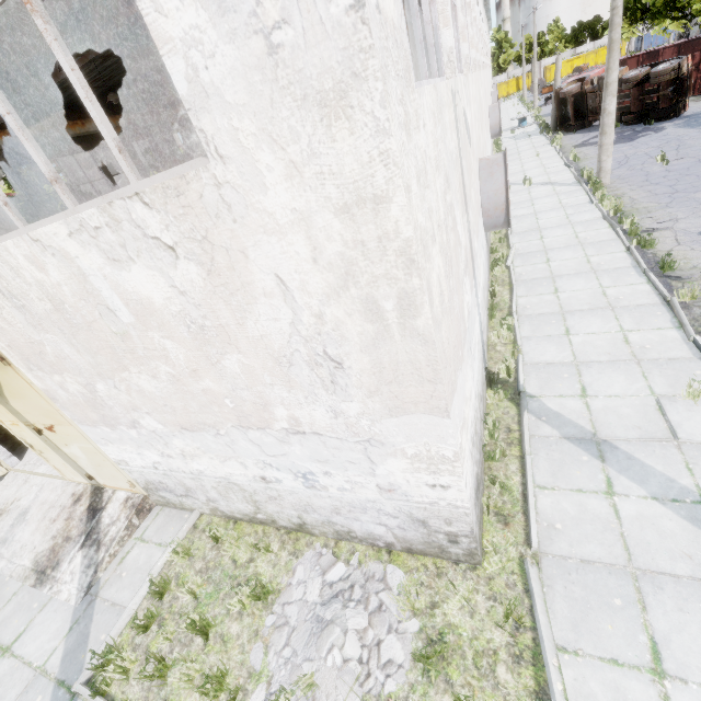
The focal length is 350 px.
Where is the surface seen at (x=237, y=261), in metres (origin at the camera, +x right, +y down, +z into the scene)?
(-0.94, -0.74, 2.89)

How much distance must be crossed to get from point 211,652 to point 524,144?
33175 millimetres

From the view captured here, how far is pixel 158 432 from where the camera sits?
5289mm

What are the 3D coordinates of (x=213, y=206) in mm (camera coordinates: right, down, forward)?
(-1039, -1089, 2650)

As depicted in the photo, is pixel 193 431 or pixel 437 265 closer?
pixel 437 265

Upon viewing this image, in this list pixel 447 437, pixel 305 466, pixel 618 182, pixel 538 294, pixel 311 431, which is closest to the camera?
pixel 447 437

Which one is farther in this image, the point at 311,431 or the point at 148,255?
the point at 311,431

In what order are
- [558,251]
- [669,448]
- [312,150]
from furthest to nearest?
[558,251] → [669,448] → [312,150]

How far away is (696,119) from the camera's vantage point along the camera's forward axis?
18.5 metres

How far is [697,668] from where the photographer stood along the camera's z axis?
3465 mm

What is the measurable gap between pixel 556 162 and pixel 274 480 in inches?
904

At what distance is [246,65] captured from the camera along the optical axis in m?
2.02

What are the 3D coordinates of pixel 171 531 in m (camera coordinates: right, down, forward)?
(-3.46, 3.50, 6.77)

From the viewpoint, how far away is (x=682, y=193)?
39.3ft

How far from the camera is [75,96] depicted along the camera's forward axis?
16.2 m

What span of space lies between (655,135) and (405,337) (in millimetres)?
24684

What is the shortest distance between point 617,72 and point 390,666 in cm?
1872

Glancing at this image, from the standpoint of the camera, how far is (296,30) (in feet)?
6.08

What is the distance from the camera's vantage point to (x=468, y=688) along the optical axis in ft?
12.6

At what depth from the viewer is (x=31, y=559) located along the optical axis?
7.17 m

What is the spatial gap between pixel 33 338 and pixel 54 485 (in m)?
5.83

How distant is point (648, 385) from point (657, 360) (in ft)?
2.42
